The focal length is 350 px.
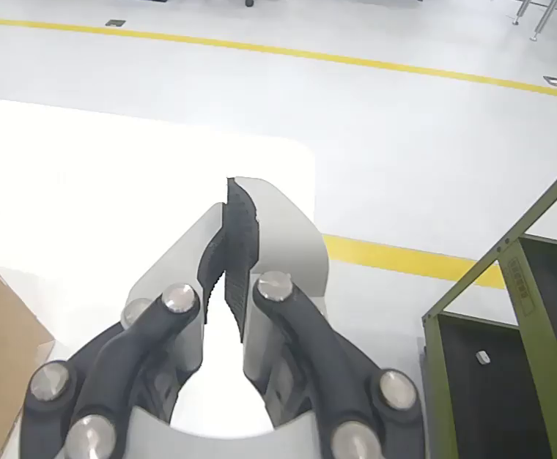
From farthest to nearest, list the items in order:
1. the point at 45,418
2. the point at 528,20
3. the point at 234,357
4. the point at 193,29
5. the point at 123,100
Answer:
1. the point at 528,20
2. the point at 193,29
3. the point at 123,100
4. the point at 234,357
5. the point at 45,418

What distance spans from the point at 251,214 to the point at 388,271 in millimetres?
1136

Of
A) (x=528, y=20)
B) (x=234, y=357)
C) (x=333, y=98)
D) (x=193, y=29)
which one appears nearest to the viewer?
(x=234, y=357)

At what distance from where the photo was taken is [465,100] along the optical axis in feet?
6.468

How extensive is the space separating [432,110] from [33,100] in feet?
6.480

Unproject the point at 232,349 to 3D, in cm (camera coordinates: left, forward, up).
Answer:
(4.7, 34.3, -11.6)

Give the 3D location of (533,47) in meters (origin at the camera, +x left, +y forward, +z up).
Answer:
(-1.873, 2.609, 1.333)

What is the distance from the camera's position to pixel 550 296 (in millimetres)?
635

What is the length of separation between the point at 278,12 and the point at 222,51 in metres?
0.766

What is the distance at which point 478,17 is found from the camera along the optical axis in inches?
112.25

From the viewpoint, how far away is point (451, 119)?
1.827 metres

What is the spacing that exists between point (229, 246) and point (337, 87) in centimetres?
194.2

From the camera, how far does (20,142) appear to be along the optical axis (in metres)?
0.464

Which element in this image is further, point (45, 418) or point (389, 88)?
point (389, 88)

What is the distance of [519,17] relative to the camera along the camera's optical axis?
2.906m

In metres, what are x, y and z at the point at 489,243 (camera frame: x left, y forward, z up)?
(-0.750, 1.341, -0.050)

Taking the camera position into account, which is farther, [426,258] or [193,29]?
[193,29]

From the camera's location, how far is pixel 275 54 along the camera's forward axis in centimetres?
201.5

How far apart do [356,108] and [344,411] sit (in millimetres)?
1850

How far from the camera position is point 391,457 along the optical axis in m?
0.065

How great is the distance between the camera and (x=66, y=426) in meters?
0.062

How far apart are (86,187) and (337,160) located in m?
1.201

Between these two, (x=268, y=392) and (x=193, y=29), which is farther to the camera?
(x=193, y=29)
